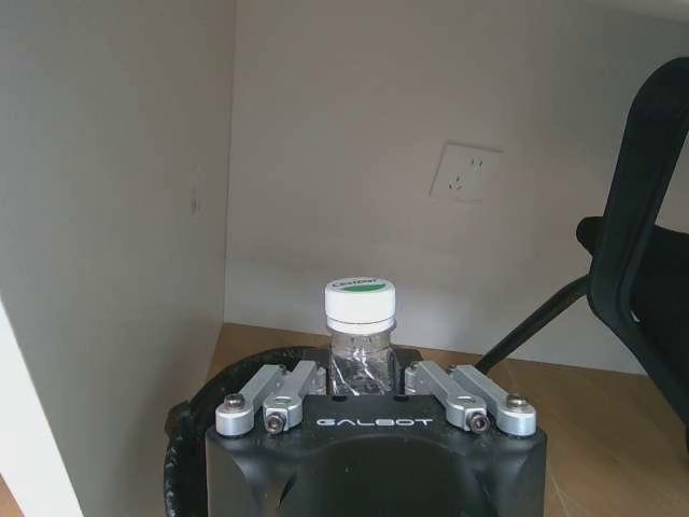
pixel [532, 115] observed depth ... 538 millimetres
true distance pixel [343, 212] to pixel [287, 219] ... 79 millimetres
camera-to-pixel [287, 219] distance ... 597 millimetres
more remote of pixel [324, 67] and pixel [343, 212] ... pixel [343, 212]
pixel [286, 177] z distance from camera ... 567 millimetres
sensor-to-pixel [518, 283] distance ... 658 millimetres
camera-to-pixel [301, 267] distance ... 640 millimetres
